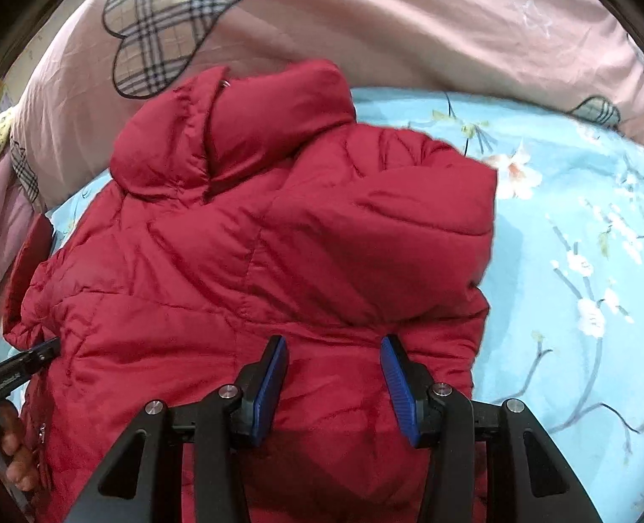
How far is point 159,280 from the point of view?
0.123 m

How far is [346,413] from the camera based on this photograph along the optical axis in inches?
3.47

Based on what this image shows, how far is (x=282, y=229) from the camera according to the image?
0.103m

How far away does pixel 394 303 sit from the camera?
0.331 ft

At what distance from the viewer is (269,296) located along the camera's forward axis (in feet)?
0.379

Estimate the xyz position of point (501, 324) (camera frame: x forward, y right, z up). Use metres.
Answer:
(0.116, 0.100, -0.034)

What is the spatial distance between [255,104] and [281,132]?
3.3cm

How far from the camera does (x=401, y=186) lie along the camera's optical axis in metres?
0.095

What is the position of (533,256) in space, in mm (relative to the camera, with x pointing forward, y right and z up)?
(130, 139, 5)

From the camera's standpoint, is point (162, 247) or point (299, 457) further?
point (162, 247)

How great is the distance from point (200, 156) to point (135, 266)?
103mm

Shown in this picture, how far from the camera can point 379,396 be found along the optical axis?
0.306 ft

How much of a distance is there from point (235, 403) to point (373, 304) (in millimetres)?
66

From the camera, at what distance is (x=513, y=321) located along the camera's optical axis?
11.5 centimetres

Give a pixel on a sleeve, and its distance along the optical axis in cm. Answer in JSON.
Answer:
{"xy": [393, 221], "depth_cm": 8.9}

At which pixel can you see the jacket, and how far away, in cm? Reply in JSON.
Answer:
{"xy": [251, 247], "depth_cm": 11.4}

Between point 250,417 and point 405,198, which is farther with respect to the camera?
point 405,198

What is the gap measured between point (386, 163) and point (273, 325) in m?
0.120

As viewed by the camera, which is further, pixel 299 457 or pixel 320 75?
pixel 320 75
